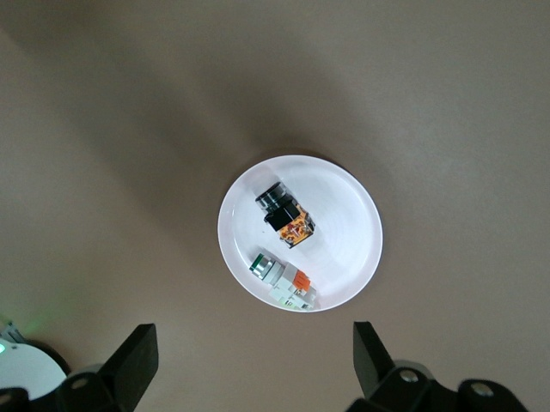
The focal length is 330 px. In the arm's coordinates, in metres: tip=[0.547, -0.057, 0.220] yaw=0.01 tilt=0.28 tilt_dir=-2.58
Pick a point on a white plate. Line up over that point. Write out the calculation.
White plate: pixel (339, 257)
Where the gripper would land: (312, 210)
Offset right in the picture ≈ 0.031 m
Offset up in the picture ≈ -0.054 m
Picture right, in the arm's axes = (cos(yaw), sin(yaw)) = (cos(0.01), sin(0.01)) = (1.000, 0.010)
Picture up, in the arm's axes = (-sin(yaw), cos(yaw)) = (-0.010, 1.000)
Move = offset right × picture right + offset up × picture up = 0.031 × (1.000, 0.010) + (-0.054) × (-0.010, 1.000) = (0.032, -0.054) m
Target = tip + move = (0.547, -0.057) + (0.032, -0.054) = (0.579, -0.111) m
Distance to move = √(0.032² + (-0.054)²) = 0.063 m
Lined up already (within 0.02 m)? 0.063 ≥ 0.02, so no
